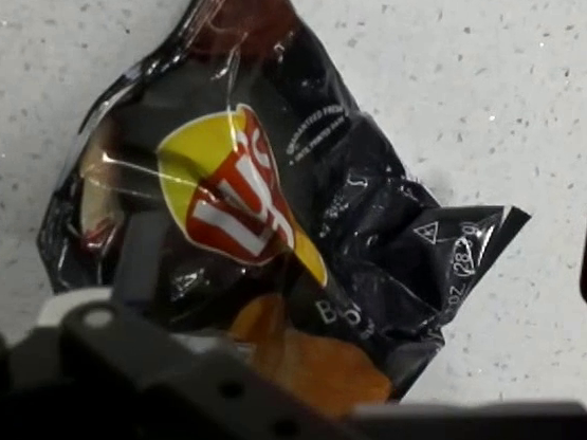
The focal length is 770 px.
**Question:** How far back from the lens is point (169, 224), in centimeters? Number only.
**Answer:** 22.4

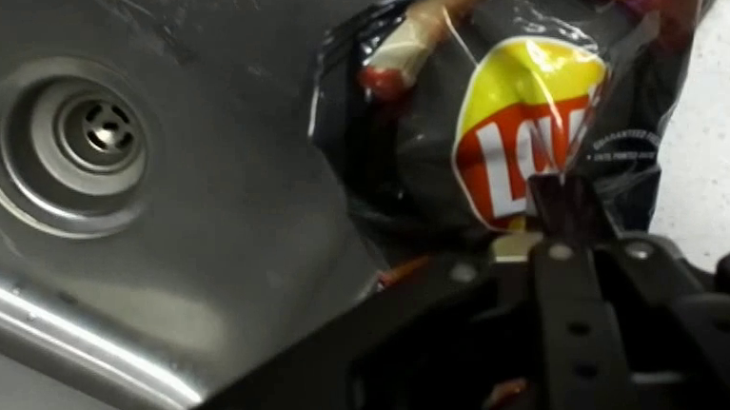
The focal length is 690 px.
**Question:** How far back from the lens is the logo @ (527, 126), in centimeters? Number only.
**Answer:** 15.8

